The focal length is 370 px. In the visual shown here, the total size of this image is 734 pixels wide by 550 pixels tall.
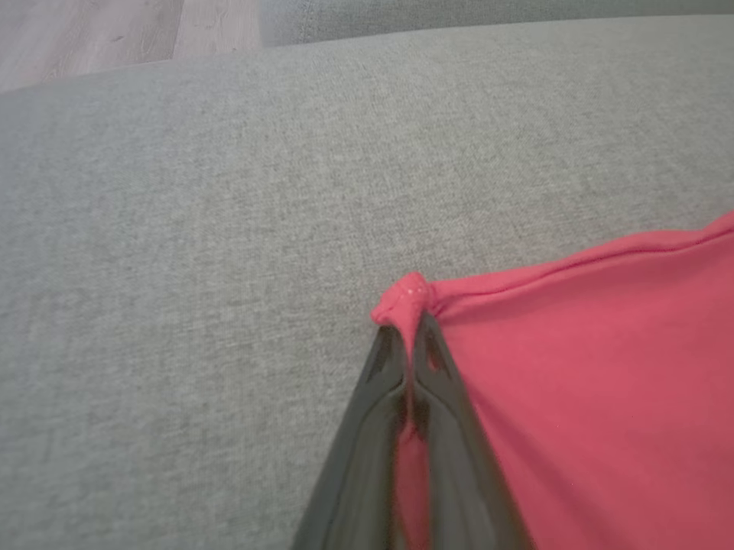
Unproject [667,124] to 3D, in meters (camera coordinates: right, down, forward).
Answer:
(0.112, -0.057, 0.129)

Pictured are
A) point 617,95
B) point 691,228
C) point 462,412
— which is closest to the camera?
point 462,412

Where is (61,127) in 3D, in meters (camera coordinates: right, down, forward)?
(-0.128, -0.062, 0.168)

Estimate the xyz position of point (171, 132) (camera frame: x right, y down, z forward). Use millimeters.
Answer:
(-75, -55, 154)

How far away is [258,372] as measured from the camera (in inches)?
3.64

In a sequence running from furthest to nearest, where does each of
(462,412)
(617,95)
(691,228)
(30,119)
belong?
(30,119) → (617,95) → (691,228) → (462,412)

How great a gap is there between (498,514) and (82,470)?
3.52 inches

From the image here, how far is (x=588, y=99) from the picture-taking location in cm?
14.1

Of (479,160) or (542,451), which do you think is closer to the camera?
(542,451)

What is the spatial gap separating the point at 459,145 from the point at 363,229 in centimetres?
5.0

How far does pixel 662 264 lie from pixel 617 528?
0.225ft

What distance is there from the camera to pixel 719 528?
0.203 feet

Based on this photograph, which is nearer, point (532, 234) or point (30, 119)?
point (532, 234)

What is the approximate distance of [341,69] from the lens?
17.3cm

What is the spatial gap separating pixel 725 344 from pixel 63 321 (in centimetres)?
17.4

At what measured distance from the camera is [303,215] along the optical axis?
0.392 feet

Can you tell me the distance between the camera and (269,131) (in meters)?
0.15

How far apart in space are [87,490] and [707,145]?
0.21 meters

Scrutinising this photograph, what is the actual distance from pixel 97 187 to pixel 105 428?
89 mm

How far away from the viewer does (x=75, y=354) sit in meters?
0.10

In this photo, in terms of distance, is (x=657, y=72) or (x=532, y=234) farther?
(x=657, y=72)

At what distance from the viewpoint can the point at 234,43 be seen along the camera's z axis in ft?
3.06

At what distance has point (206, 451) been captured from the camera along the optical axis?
3.30 inches
